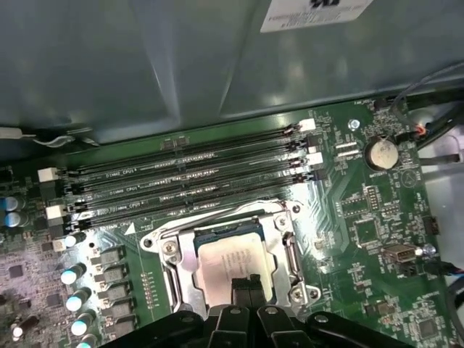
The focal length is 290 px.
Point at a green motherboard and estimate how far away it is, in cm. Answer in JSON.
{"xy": [336, 159], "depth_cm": 19.1}
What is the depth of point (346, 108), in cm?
19.4
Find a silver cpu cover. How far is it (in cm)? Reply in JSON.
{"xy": [208, 249], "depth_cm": 17.0}
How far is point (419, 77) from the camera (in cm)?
17.9
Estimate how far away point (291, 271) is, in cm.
17.8
